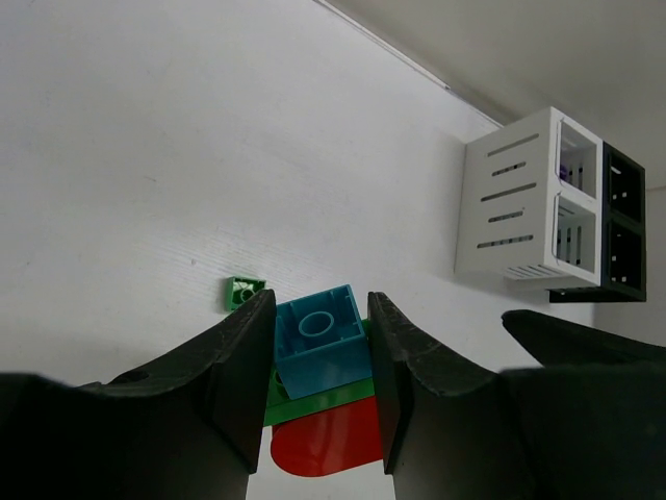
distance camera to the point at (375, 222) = 48 cm
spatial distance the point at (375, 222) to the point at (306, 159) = 11 cm
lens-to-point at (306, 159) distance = 44 cm
